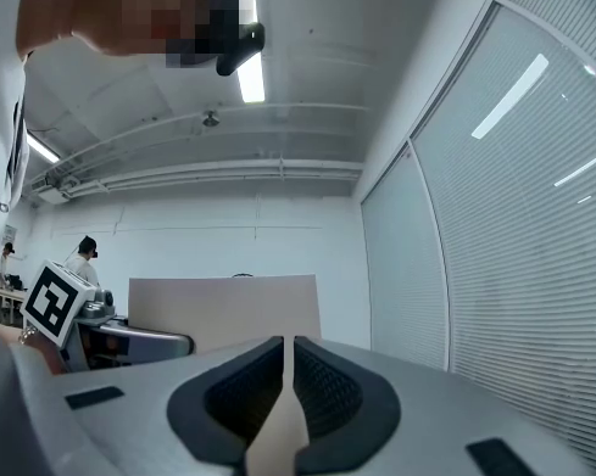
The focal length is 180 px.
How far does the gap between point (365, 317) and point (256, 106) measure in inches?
106.33

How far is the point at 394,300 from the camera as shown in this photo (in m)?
1.542

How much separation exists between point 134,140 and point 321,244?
142.17 inches

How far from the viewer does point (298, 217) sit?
102.61 inches

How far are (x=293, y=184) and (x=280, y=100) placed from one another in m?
1.263

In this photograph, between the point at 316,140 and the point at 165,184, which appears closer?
the point at 165,184

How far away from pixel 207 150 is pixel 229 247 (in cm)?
167.6

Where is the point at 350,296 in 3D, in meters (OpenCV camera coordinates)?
(0.654, 0.723, 2.190)

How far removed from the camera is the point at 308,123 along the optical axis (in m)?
2.477

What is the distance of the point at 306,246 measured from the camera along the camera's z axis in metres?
2.444

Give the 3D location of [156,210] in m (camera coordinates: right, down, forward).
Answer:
(-2.345, -0.479, 2.566)

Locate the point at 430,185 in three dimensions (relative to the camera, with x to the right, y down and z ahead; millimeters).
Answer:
(929, -366, 1119)

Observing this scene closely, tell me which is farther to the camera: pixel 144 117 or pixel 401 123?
pixel 144 117

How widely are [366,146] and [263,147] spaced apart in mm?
1507

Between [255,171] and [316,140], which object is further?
[316,140]

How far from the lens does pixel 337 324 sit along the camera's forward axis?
2.068 metres

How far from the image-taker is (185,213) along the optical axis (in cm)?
256.3

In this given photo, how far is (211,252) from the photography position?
7.754 feet

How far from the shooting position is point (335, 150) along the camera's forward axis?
8.956ft

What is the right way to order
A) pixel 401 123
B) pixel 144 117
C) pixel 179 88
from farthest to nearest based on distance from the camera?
pixel 144 117
pixel 179 88
pixel 401 123

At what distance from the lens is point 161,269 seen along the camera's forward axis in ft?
7.334

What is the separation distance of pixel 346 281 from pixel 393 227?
945 mm

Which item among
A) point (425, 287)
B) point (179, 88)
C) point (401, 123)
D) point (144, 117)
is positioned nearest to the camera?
point (425, 287)
